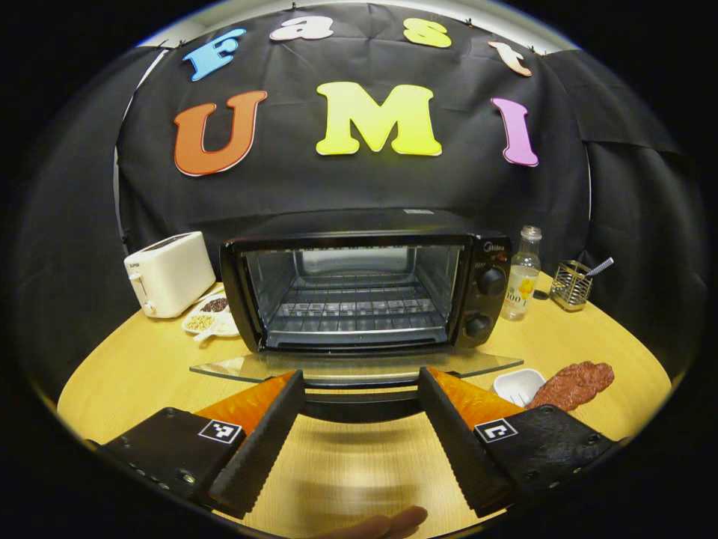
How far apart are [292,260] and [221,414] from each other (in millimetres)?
383

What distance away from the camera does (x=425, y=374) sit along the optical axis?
128 mm

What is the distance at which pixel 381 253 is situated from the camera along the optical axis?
476 mm

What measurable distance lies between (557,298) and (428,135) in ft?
1.90

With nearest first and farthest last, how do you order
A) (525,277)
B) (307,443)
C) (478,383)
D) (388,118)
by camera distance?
(307,443)
(478,383)
(525,277)
(388,118)

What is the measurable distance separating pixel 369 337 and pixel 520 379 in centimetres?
20.8

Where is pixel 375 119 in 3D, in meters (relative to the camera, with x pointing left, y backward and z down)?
(-0.043, -0.527, -0.462)

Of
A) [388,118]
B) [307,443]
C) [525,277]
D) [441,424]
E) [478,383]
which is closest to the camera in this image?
[441,424]

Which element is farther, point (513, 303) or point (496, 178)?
point (496, 178)

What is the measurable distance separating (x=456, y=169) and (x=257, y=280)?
0.59 metres

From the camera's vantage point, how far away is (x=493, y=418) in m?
0.07

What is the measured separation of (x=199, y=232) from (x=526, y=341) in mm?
739

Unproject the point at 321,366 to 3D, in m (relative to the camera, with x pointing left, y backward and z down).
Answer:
(0.052, -0.298, 0.149)

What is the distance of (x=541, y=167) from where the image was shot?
0.56m

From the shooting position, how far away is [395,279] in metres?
0.46

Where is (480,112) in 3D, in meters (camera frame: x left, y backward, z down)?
(-0.361, -0.498, -0.540)

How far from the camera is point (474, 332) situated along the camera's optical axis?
0.881ft

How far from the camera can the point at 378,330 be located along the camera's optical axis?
307 mm

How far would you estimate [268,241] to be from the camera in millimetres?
233

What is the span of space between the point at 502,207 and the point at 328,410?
29.34 inches

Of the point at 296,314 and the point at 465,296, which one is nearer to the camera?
the point at 465,296

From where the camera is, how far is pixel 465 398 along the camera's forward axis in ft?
0.31

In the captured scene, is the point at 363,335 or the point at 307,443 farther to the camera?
the point at 363,335
